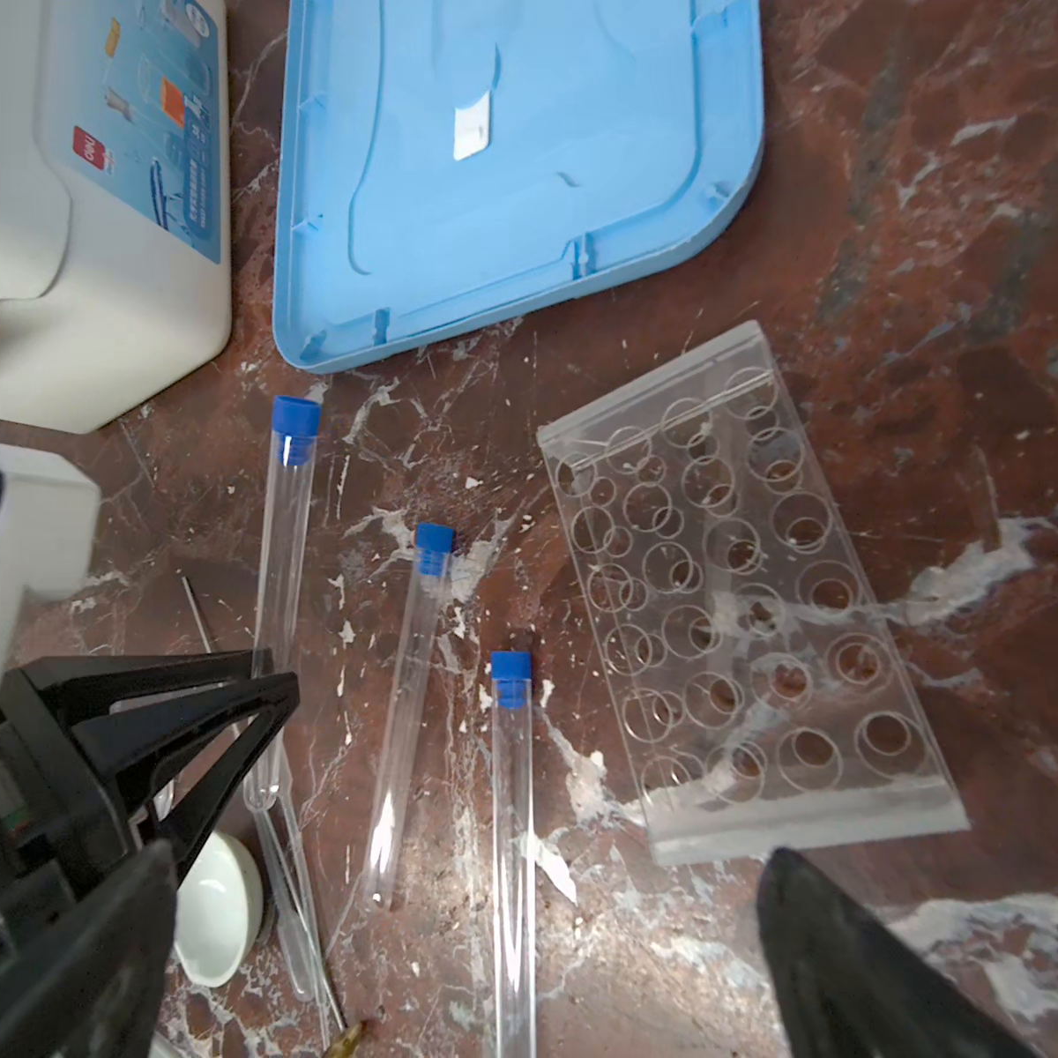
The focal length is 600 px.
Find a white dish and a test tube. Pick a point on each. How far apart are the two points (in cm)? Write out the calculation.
White dish: pixel (219, 901), depth ≈ 30.3 cm
Test tube: pixel (430, 578), depth ≈ 27.1 cm
Gap across the image ≈ 19.0 cm
Depth gap = 30.3 − 27.1 = 3.2 cm
Straight-line distance = √(gap across the image² + depth gap²) = √(19.0² + 3.2²) = 19.3 cm
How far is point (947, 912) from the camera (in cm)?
16.2
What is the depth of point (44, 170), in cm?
28.1
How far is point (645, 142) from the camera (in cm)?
23.6
